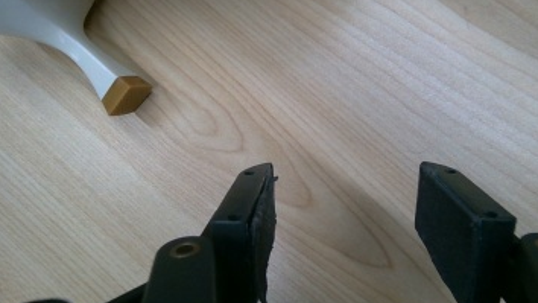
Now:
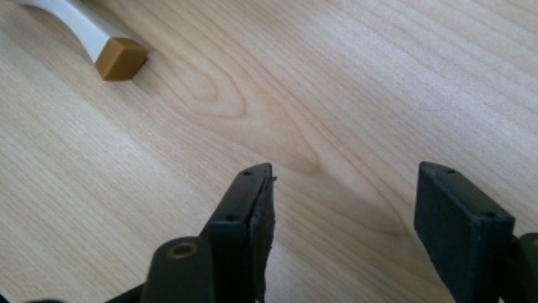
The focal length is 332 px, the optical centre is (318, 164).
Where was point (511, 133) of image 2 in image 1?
[488, 175]
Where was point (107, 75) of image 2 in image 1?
[113, 111]
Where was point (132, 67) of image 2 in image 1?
[136, 101]
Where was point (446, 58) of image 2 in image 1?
[430, 104]
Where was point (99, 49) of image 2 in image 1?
[106, 87]
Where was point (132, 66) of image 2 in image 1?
[137, 100]
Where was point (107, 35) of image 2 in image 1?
[114, 75]
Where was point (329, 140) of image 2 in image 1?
[320, 177]
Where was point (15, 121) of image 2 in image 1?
[21, 147]
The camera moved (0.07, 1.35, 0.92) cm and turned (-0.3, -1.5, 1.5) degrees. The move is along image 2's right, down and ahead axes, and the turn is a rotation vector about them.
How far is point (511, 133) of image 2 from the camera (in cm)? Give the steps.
Match in image 1: (488, 175)
Lens distortion: small
Without the rotation = (488, 175) rotated by (0.3, 1.5, -1.5) degrees = (499, 169)
Disparity in y = 169 - 133 = 36 px
Pixels from centre = 169 - 164 = 5 px
Depth = (focal length × move down - pixels from centre × move ahead) / disparity = (332 × 1.35 - 5 × 0.92) / 36 = (448.2 - 4.6) / 36 = 443.6 / 36 = 12.3 cm
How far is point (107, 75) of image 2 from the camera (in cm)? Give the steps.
Match in image 1: (113, 111)
Lens distortion: small
Without the rotation = (113, 111) rotated by (0.3, 1.5, -1.5) degrees = (123, 115)
Disparity in y = 115 - 75 = 40 px
Pixels from centre = 115 - 164 = -49 px
Depth = (focal length × move down - pixels from centre × move ahead) / disparity = (332 × 1.35 - (-49) × 0.92) / 40 = (448.2 - (-45.08)) / 40 = 493.28 / 40 = 12.3 cm
